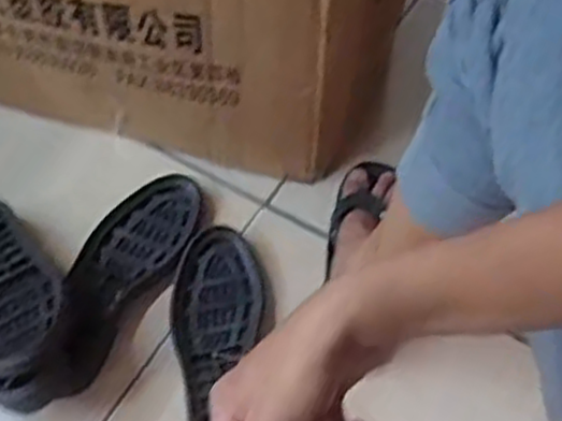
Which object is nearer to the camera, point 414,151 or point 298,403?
point 298,403

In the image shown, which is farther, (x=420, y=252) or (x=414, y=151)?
(x=414, y=151)

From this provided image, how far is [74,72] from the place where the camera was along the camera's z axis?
892 mm

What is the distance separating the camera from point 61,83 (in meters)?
0.922

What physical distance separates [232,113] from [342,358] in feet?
1.734

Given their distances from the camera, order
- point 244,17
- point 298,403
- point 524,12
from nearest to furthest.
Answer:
1. point 298,403
2. point 524,12
3. point 244,17

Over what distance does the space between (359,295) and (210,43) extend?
475 mm

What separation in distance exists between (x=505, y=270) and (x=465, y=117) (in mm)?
195

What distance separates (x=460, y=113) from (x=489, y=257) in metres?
0.197

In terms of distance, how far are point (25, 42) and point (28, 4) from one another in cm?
6.6

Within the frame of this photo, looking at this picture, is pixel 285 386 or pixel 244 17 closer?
pixel 285 386

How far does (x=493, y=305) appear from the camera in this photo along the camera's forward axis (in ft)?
1.211

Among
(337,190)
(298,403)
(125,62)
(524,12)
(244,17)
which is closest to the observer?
(298,403)

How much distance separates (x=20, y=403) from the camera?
0.712 m

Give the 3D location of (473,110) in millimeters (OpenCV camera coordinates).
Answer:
(126, -66, 526)

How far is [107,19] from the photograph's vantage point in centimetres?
79.4

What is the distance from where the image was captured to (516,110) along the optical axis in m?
0.461

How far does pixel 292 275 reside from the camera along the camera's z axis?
2.797 ft

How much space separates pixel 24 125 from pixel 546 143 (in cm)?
72.7

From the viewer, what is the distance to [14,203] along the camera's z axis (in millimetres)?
973

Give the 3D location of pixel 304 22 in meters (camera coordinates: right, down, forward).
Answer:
(0.022, -0.177, 0.755)

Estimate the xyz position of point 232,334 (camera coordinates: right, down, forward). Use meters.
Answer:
(-0.049, 0.125, 0.812)

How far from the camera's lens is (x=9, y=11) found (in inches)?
32.67
